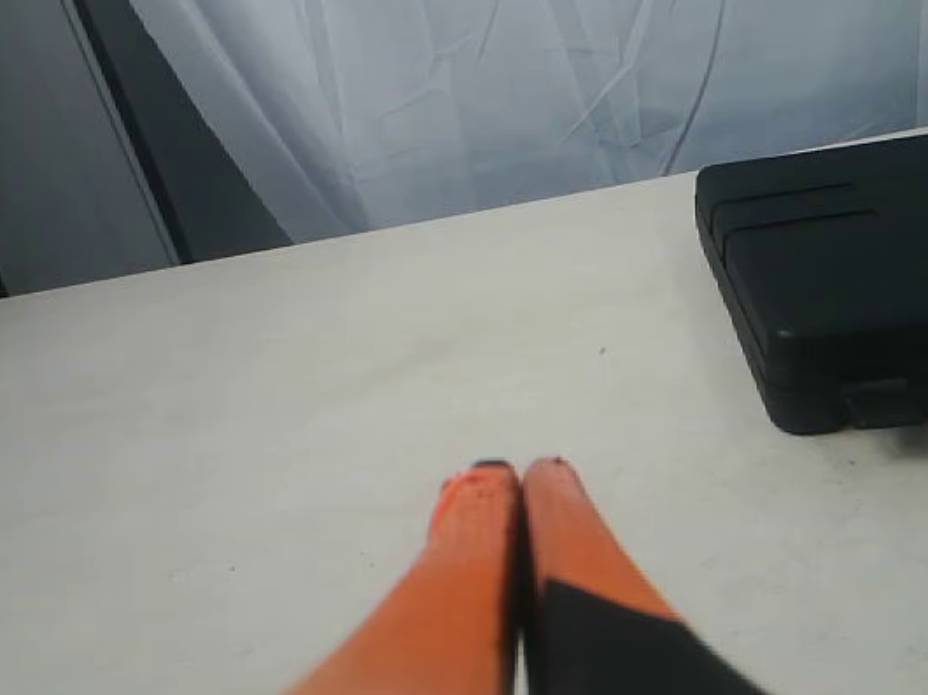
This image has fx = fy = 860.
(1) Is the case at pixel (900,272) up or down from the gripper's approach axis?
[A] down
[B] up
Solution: A
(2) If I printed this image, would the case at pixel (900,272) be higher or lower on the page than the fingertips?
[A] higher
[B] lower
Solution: A
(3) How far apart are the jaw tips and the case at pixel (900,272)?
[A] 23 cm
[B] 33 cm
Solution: B
